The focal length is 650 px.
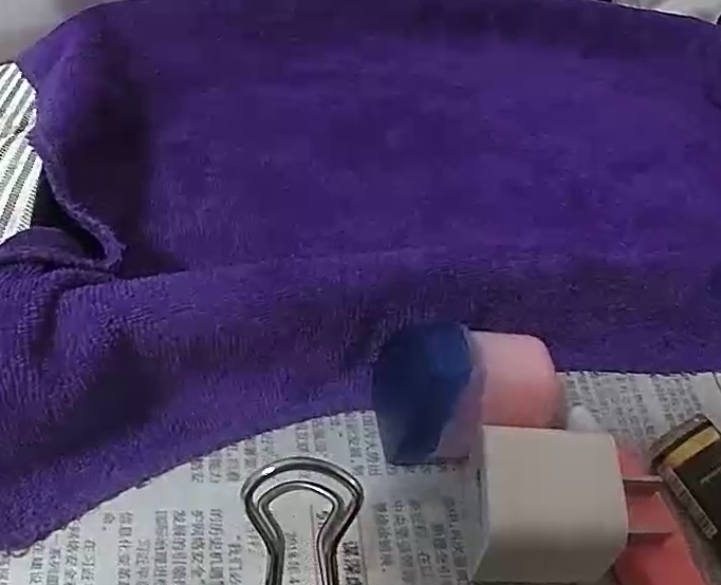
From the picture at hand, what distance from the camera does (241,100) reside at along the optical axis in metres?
0.253

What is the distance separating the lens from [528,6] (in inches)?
12.12

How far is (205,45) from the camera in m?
0.270

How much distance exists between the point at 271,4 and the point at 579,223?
0.170 metres

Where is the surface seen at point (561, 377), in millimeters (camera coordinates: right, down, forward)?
(54, 21, 167)

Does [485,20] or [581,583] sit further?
[485,20]

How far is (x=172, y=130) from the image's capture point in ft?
0.769

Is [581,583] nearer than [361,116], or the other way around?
[581,583]

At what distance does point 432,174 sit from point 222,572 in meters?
0.150

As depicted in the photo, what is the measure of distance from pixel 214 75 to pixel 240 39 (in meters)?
0.026

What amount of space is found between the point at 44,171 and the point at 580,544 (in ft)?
0.521

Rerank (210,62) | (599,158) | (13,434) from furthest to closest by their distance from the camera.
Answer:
(210,62) → (599,158) → (13,434)

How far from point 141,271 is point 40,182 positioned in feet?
0.124

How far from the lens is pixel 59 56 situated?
23.2cm

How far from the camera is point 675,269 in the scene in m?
0.152

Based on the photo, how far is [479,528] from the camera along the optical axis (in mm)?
117

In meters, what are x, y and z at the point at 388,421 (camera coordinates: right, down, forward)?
(0.006, 0.028, 0.140)

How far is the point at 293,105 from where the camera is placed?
25.2 centimetres

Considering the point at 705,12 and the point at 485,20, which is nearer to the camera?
the point at 485,20

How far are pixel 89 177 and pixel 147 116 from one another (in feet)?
0.230

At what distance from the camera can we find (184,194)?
0.205 m

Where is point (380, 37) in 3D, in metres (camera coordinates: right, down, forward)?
(0.011, -0.124, 0.296)

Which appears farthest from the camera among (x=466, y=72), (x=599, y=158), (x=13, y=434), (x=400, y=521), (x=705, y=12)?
(x=705, y=12)
